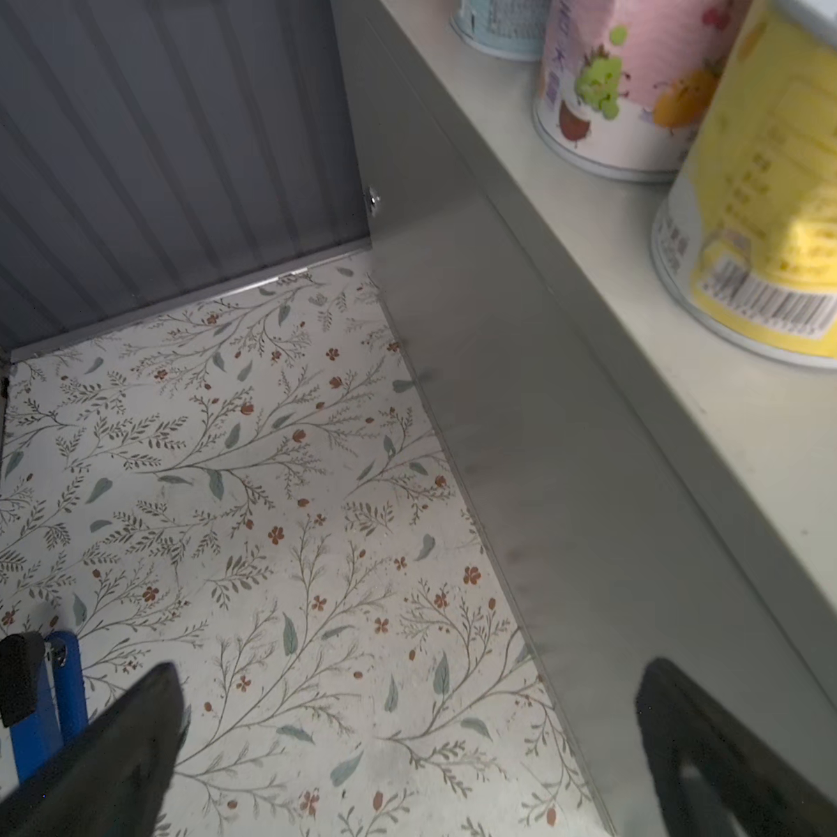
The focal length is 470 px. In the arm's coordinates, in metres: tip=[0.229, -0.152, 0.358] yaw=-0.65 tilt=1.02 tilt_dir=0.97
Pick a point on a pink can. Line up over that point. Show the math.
Pink can: pixel (631, 88)
Going straight down, the gripper lands at: (439, 720)
Offset right in the picture ≈ 0.069 m
Offset up in the picture ≈ 0.145 m
Picture right, in the arm's axes = (cos(yaw), sin(yaw)) = (cos(-0.65), sin(-0.65)) = (0.796, -0.605)
Picture up, in the arm's axes = (-sin(yaw), cos(yaw)) = (0.605, 0.796)
Move = offset right × picture right + offset up × picture up = 0.069 × (0.796, -0.605) + 0.145 × (0.605, 0.796) = (0.143, 0.074) m
Target = tip + move = (0.229, -0.152) + (0.143, 0.074) = (0.372, -0.078) m
Length of the move = √(0.143² + 0.074²) = 0.161 m
Lined up before the move (within 0.02 m)? 0.161 ≥ 0.02, so no
